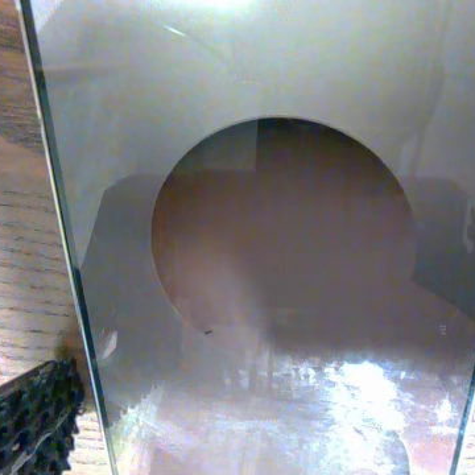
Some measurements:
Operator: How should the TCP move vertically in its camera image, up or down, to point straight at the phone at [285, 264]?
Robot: Move up in the image.
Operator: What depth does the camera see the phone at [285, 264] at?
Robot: The phone at [285, 264] sits about 3.0 inches away.
